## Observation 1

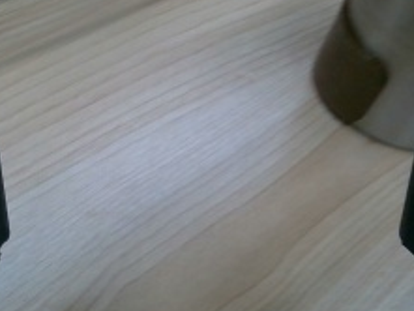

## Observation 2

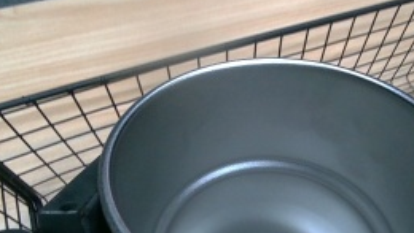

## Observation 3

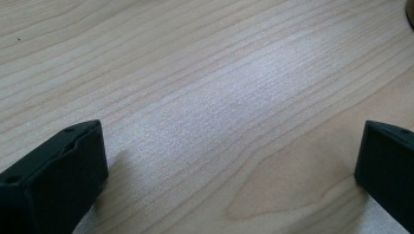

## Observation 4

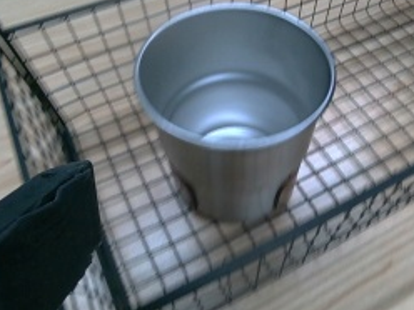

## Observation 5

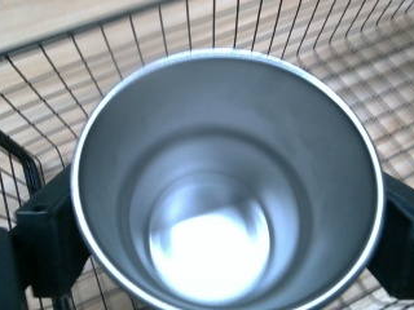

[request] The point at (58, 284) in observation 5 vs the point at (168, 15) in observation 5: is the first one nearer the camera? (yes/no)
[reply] yes
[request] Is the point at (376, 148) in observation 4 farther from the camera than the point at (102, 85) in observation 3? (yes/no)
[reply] yes
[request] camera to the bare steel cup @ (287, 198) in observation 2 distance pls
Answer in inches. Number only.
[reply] 4
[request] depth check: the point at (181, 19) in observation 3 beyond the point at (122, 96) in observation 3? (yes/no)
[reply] yes
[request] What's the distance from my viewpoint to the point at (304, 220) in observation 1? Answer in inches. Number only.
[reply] 6
